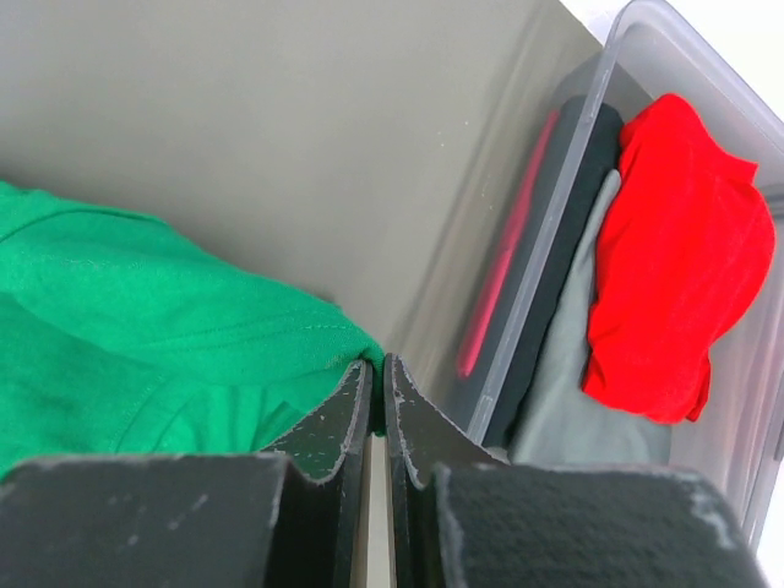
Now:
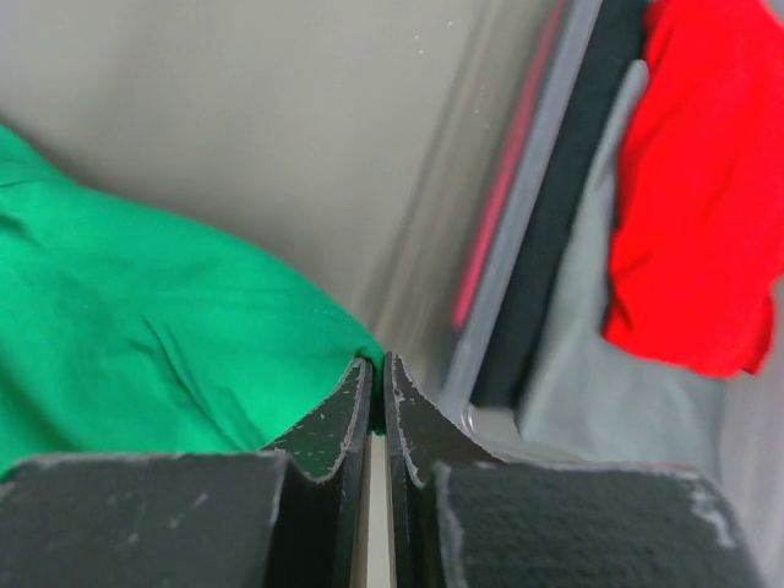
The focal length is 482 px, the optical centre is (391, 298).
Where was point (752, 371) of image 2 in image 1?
[693, 419]
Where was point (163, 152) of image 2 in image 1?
[231, 220]
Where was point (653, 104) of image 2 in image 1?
[625, 205]
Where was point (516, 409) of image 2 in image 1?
[509, 448]
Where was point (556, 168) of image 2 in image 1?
[550, 253]
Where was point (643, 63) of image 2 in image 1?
[617, 172]
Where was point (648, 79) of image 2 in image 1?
[620, 185]
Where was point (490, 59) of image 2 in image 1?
[496, 153]
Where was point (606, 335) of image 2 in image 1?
[584, 388]
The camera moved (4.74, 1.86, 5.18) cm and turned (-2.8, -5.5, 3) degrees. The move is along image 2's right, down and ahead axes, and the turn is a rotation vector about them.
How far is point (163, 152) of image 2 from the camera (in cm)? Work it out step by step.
In image 1: (231, 220)
Lens distortion: small
Without the rotation = (231, 220) rotated by (2.8, 5.5, -3) degrees = (275, 205)
Shift in x = 275 - 163 = 112 px
Pixels from centre = 275 - 391 = -116 px
Depth = (focal length * move right - pixels from centre * move ahead) / shift = (482 * 4.74 - (-116) * 5.18) / 112 = (2284.68 - (-600.88)) / 112 = 2885.56 / 112 = 25.8 cm
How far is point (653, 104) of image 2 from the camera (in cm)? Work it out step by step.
In image 1: (625, 205)
Lens distortion: small
Without the rotation = (625, 205) rotated by (2.8, 5.5, -3) degrees = (682, 160)
Shift in y = 160 - 104 = 56 px
Pixels from centre = 160 - 298 = -138 px
Depth = (focal length * move down - pixels from centre * move ahead) / shift = (482 * 1.86 - (-138) * 5.18) / 56 = (896.52 - (-714.84)) / 56 = 1611.36 / 56 = 28.8 cm
